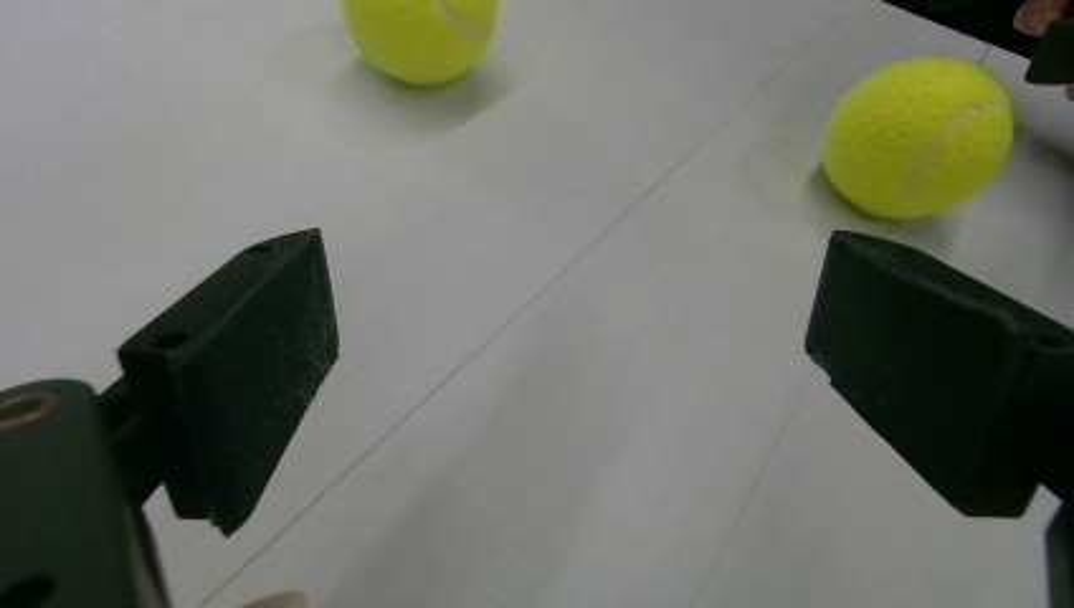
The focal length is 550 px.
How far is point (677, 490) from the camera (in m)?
0.16
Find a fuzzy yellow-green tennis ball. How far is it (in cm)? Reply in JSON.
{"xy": [918, 135], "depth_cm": 20.9}
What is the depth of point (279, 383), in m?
0.08
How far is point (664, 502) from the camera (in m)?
0.16
